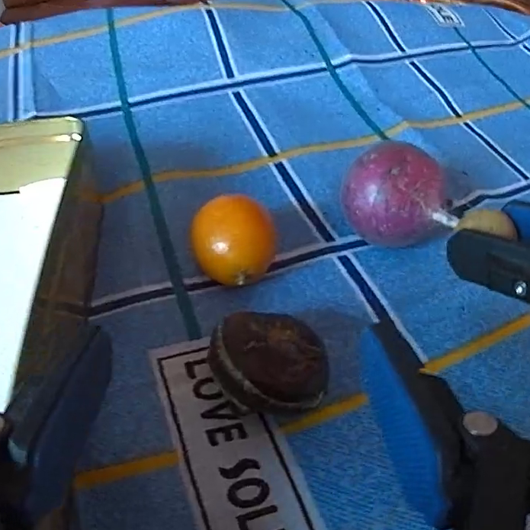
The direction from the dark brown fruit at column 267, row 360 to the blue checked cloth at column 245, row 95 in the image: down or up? Up.
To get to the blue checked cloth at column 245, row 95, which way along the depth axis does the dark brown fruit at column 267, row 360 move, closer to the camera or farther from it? Farther.
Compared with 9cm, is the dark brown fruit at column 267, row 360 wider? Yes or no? No.
